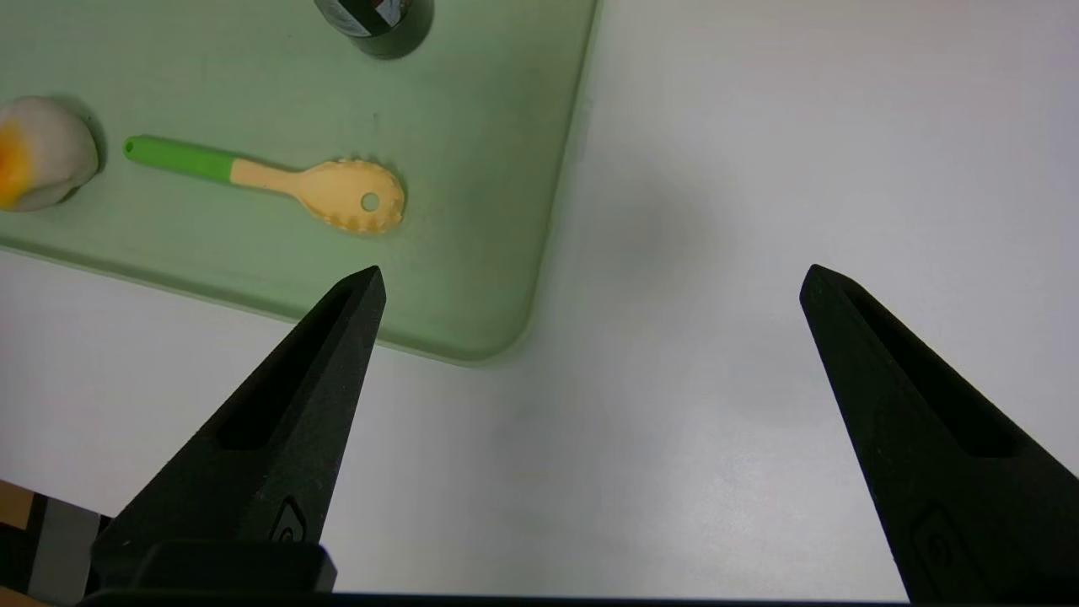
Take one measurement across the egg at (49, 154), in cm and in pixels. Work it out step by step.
True span ≈ 5.8 cm
Opposite edges: (49, 99), (49, 205)
Apparent span = 205 − 99 = 106 px
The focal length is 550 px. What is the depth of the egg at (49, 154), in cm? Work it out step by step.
Distance = focal length × true span ÷ apparent span = 550 × 5.8 ÷ 106 = 30.1 cm
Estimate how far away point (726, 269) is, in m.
0.259
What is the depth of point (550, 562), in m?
0.274
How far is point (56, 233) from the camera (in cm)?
32.6
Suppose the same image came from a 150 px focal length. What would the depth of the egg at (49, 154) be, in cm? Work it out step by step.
Distance = focal length × true span ÷ apparent span = 150 × 5.8 ÷ 106 = 8.2 cm
